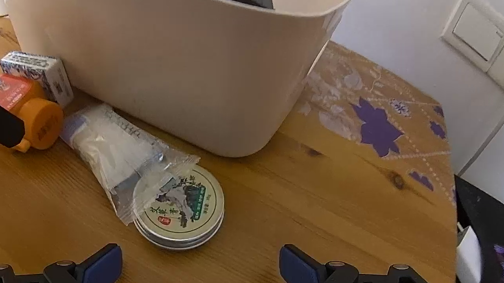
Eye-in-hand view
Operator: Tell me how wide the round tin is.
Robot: 50 millimetres or so.
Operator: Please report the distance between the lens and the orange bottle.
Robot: Estimated at 173 millimetres.
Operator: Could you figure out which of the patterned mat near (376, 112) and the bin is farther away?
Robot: The patterned mat is more distant.
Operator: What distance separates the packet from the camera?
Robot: It's about 166 millimetres away.
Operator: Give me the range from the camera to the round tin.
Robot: Around 158 millimetres.
